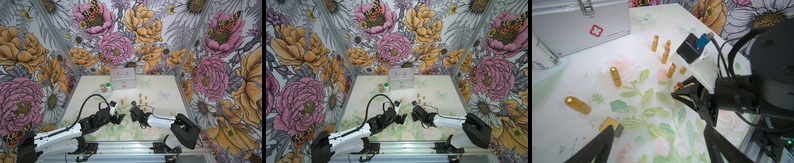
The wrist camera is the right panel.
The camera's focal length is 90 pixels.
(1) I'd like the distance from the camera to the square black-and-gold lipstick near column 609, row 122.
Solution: Approximately 15.9 cm
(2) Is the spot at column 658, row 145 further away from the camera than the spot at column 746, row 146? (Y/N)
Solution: N
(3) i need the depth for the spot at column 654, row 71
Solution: Approximately 32.5 cm
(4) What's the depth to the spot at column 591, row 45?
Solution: Approximately 31.9 cm
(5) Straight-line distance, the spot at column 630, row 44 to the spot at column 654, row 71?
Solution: Approximately 15.2 cm
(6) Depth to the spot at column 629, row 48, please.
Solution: Approximately 35.8 cm
